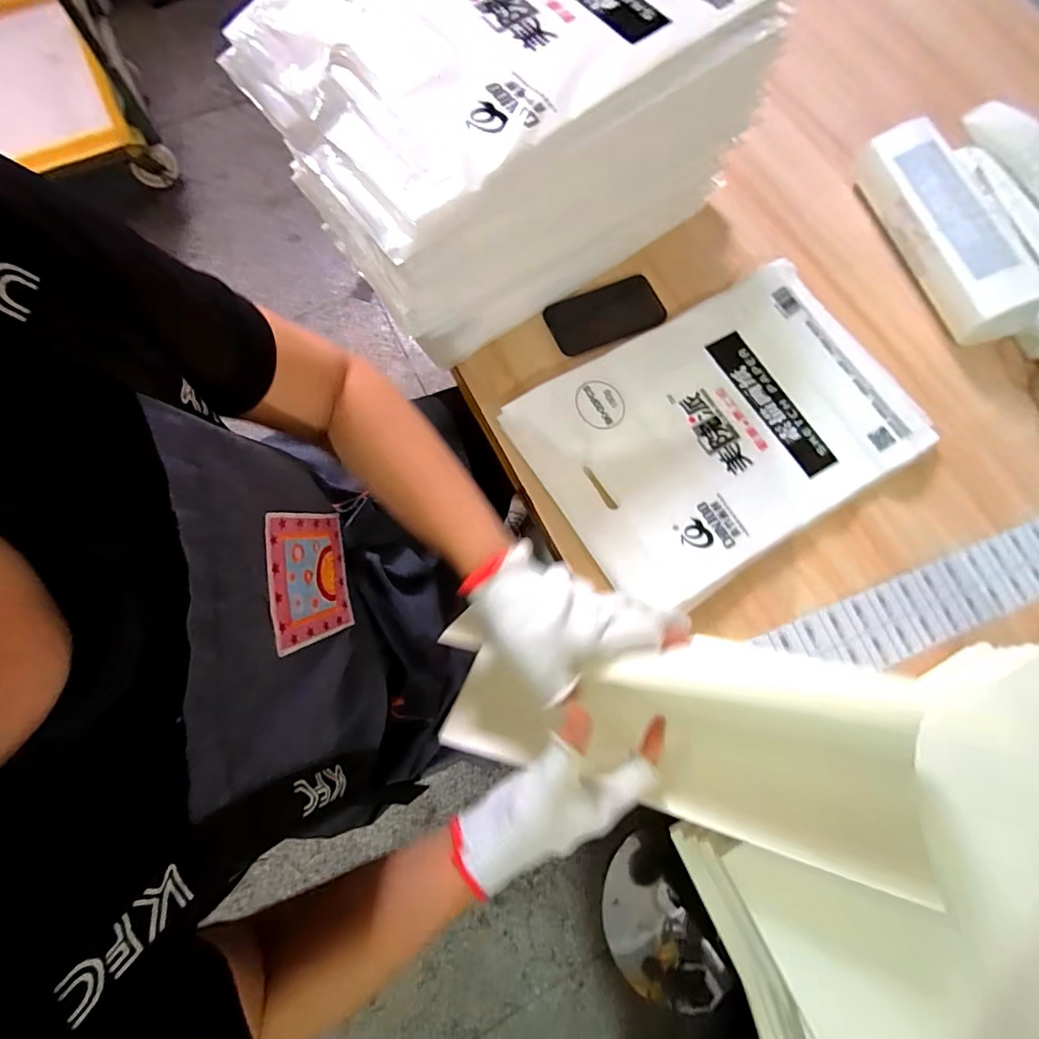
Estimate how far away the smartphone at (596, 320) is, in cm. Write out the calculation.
Opposite edges: (550, 334), (658, 296)
Real size parallel to the image plane ~ 15.0 cm
Apparent size = sqrt((658 - 550)**2 + (334 - 296)**2) = 114 px
Focal length ~ 470 px
Distance = focal length * real size / apparent size = 470 * 15.0 / 114 = 61.8 cm
